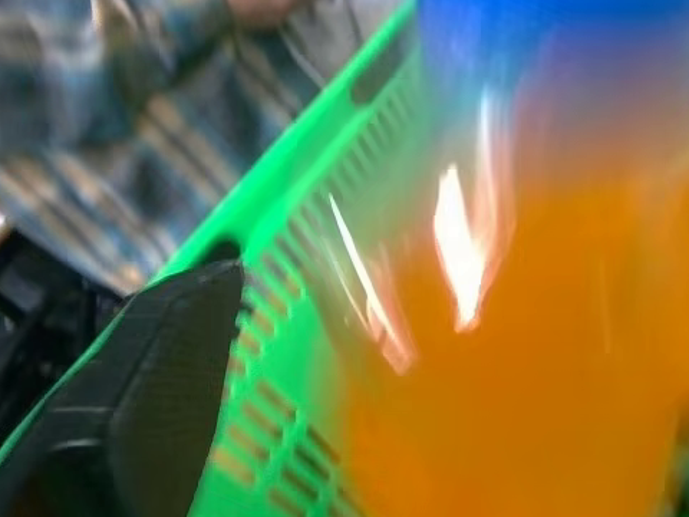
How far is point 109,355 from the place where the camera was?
0.237 ft

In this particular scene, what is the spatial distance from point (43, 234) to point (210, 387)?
49.6cm

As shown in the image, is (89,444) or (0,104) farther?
(0,104)

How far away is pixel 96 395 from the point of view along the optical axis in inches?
2.58

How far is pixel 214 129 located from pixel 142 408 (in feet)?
1.558

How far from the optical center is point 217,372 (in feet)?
0.295

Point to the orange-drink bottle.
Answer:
[546,368]

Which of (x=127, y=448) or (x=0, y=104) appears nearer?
(x=127, y=448)

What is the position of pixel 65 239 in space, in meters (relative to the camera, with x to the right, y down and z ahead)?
(-0.251, -0.018, 0.530)

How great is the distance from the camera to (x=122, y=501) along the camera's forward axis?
0.210ft

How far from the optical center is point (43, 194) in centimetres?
50.5

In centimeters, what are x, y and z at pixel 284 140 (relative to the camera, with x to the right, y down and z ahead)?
(-3.3, -6.8, 32.5)

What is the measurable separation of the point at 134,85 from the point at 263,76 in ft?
0.417

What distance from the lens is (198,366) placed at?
8.2 cm

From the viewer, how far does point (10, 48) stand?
1.315 ft

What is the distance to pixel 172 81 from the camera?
0.486 m

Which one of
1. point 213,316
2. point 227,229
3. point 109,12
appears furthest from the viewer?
point 109,12

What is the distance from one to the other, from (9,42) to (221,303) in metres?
0.404
